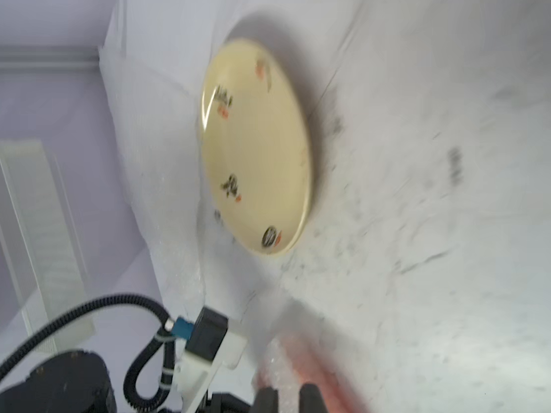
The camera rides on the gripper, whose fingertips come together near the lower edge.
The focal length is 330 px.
How far off are the gripper fingertips from the cream plate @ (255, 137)? Tell me briefly.
Close to 8.4 inches.

